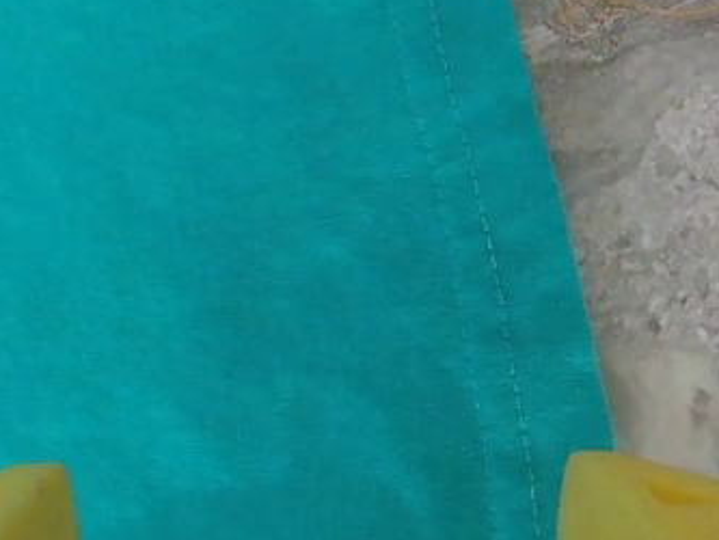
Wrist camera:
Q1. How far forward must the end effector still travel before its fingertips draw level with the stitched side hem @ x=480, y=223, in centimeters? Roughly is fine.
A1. Close to 4 cm.

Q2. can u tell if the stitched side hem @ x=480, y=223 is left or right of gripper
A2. Confirmed: right.

